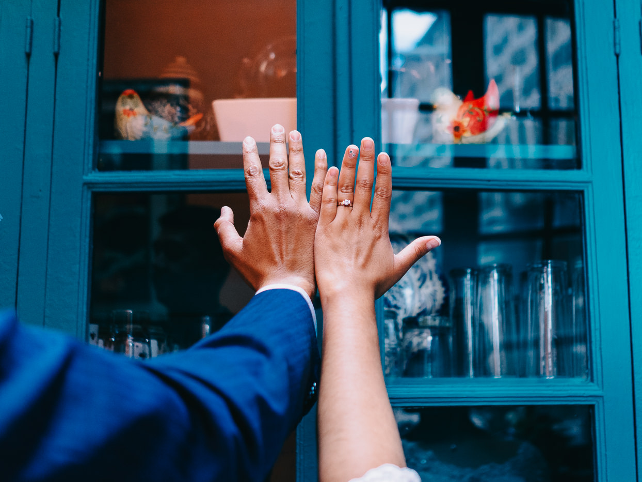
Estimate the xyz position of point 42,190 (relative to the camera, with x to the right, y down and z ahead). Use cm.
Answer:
(-49, -9, 86)

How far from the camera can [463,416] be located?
0.89 metres

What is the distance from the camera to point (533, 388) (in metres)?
0.84

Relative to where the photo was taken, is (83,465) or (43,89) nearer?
(83,465)

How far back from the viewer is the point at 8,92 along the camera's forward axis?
0.88 m

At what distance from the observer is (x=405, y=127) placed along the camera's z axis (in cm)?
97

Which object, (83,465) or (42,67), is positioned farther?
(42,67)

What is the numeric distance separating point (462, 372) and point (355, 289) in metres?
0.48

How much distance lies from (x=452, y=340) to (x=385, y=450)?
0.60 meters

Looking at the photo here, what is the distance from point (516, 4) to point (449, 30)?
0.48 feet

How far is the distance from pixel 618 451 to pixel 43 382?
906mm

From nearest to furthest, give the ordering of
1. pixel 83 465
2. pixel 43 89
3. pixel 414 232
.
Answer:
pixel 83 465 < pixel 43 89 < pixel 414 232

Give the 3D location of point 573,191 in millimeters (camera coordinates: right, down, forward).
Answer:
(479, -94, 902)

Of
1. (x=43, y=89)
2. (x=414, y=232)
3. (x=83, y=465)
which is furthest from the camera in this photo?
(x=414, y=232)

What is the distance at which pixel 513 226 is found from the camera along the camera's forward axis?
1.09 meters

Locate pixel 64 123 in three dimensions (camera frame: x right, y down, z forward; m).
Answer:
(-0.46, -0.21, 0.88)

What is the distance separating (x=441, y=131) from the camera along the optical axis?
39.5 inches

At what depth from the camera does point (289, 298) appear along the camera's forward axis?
0.56 metres

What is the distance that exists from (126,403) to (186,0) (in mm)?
974

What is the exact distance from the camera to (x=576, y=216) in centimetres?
91

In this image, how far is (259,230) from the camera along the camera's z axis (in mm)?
688

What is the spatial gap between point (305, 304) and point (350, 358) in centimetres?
8

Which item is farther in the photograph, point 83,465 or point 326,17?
point 326,17
